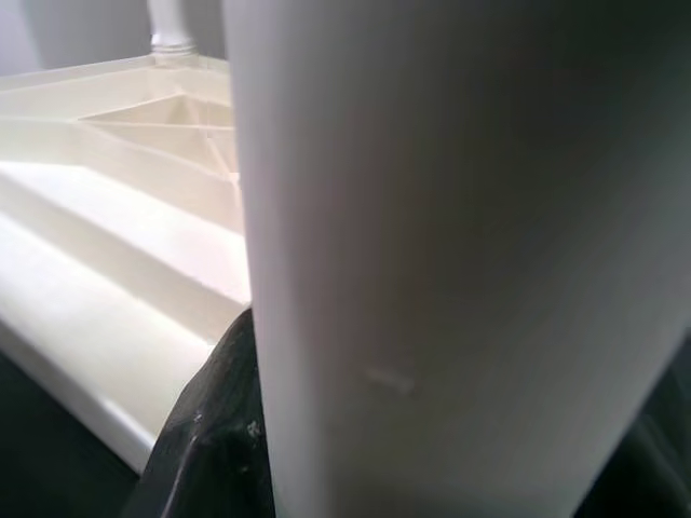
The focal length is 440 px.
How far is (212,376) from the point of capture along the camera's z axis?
64 millimetres

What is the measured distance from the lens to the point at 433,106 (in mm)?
42

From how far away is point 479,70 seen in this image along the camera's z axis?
1.58 inches

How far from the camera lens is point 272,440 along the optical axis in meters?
0.063

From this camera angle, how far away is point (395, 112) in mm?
44

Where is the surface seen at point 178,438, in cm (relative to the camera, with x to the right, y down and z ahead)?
(-2.2, 2.5, 5.7)

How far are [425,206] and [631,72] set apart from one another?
22 millimetres

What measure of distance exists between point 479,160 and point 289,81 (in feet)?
0.073

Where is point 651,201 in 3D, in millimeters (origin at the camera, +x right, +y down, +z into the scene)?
(33, -6, 46)

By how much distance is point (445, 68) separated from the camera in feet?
0.134

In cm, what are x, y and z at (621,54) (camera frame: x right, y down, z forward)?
(2.5, -1.8, 3.9)

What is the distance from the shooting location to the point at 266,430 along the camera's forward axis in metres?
0.063

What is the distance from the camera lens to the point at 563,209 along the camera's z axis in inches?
1.77

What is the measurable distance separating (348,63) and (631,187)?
3.2cm

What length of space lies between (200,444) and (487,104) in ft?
0.173

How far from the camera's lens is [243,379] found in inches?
2.47
